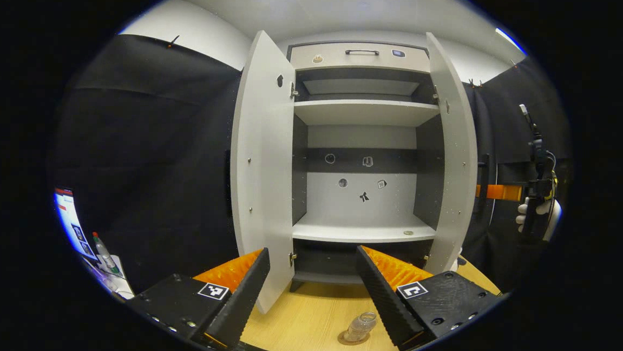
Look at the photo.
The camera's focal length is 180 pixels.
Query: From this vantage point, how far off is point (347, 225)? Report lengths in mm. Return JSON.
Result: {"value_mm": 587}
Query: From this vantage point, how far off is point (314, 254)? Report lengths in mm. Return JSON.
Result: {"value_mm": 687}
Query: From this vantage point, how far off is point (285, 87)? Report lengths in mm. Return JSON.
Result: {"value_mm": 409}
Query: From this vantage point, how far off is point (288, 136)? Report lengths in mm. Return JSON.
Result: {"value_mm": 457}
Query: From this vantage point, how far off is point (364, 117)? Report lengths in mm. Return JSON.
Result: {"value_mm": 581}
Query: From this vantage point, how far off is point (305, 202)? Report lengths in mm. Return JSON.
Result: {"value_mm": 726}
